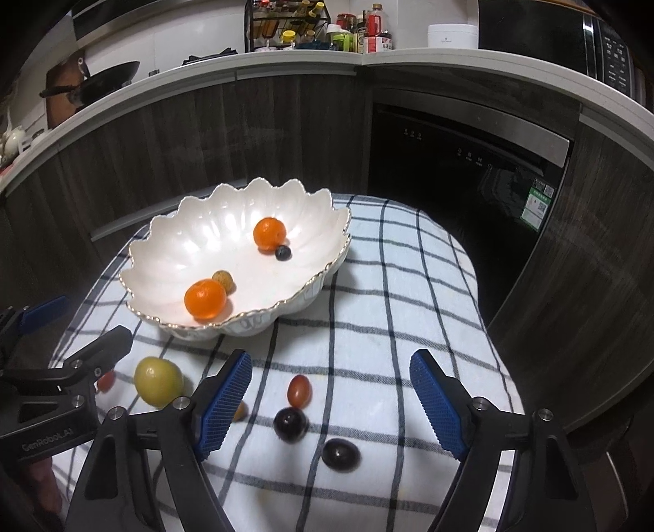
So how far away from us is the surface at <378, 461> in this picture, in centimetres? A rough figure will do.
Approx. 15 cm
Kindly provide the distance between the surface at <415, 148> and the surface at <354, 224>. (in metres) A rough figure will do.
Approx. 0.35 m
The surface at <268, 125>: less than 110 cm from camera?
Yes
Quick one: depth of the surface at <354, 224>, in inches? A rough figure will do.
Approx. 15 in
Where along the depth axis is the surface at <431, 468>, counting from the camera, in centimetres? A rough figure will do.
Approx. 14 cm
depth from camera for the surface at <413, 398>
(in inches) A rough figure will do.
Approx. 8 in
